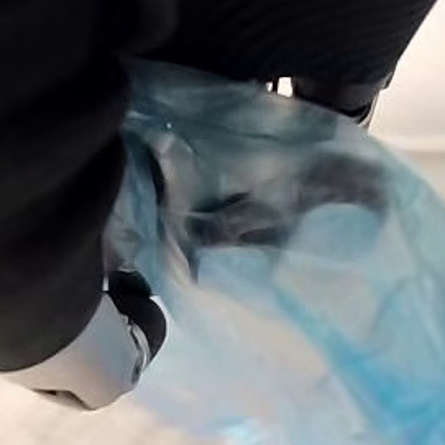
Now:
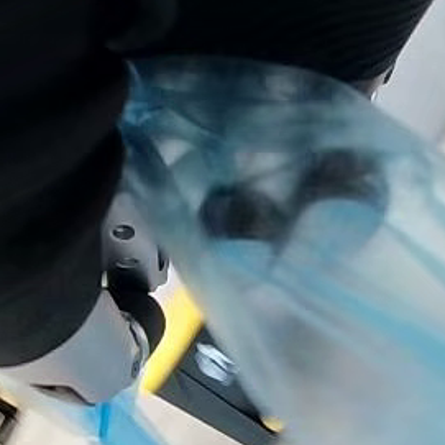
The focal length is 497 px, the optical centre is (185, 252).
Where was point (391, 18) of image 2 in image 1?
on the gripper
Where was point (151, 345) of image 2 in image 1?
on the gripper
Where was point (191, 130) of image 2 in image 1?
moved
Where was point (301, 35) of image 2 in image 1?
on the gripper
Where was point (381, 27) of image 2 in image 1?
on the gripper
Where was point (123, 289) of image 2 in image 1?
on the gripper
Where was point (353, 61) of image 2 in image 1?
on the gripper
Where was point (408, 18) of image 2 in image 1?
on the gripper
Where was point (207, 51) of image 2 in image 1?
on the gripper
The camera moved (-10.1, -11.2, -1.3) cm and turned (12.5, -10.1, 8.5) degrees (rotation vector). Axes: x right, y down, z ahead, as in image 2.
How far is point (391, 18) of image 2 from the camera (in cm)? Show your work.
Match in image 1: it moves with the camera, so can't triangulate
Depth by eye ≈ 7.0 cm
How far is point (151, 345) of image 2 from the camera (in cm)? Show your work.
Match in image 1: it moves with the camera, so can't triangulate
Depth by eye ≈ 13.0 cm
